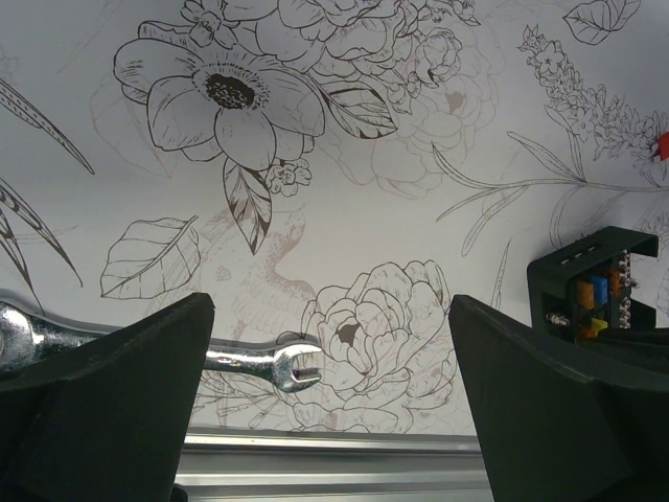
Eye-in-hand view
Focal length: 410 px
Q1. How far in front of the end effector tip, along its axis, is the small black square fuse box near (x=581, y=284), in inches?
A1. 3.1 inches

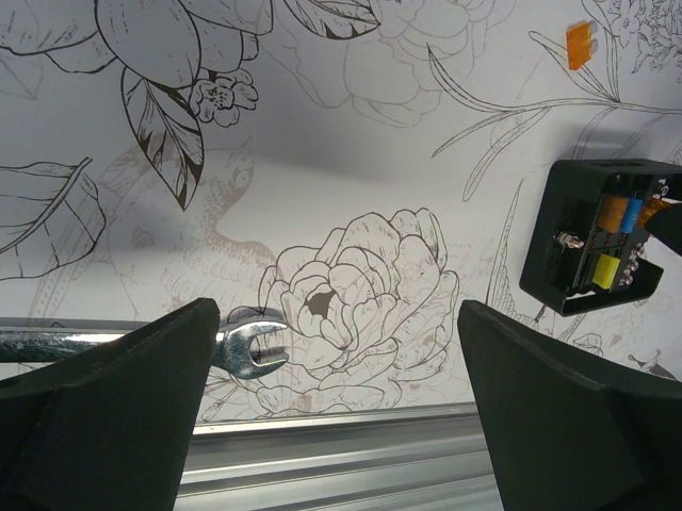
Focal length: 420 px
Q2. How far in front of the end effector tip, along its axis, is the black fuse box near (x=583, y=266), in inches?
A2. 2.6 inches

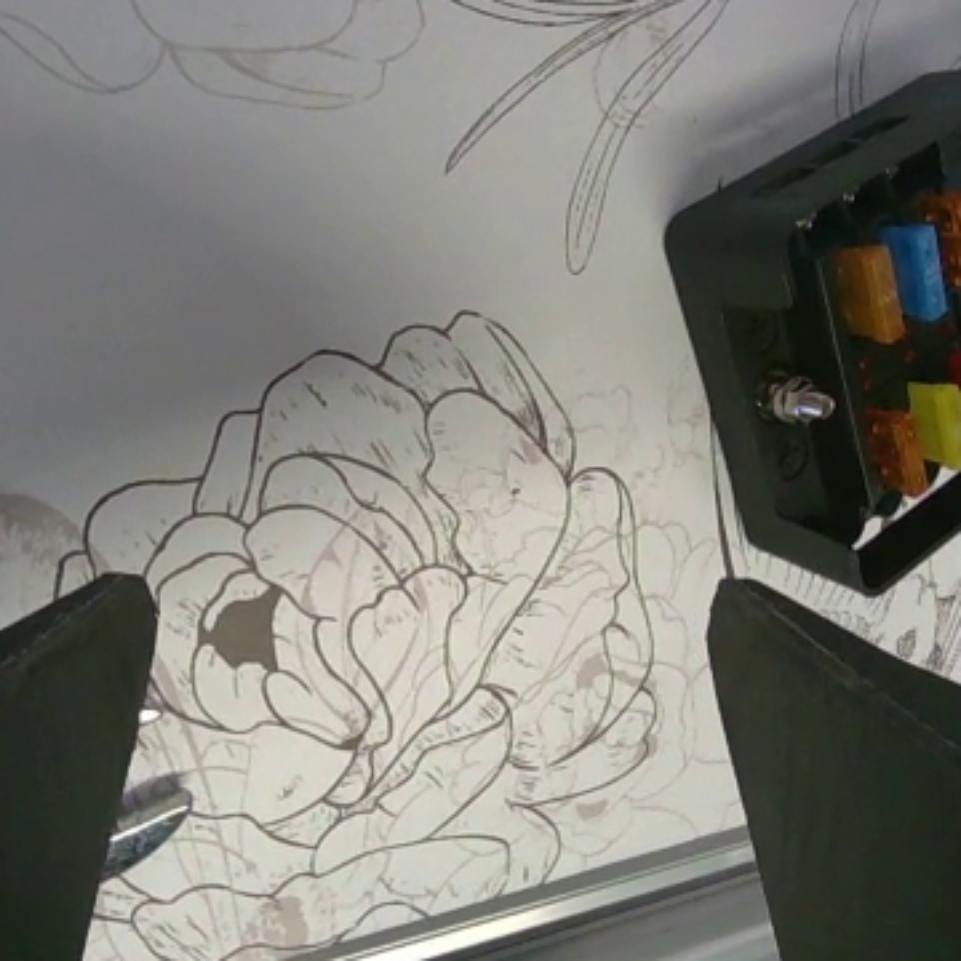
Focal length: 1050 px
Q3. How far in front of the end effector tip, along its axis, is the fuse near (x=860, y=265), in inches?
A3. 2.9 inches

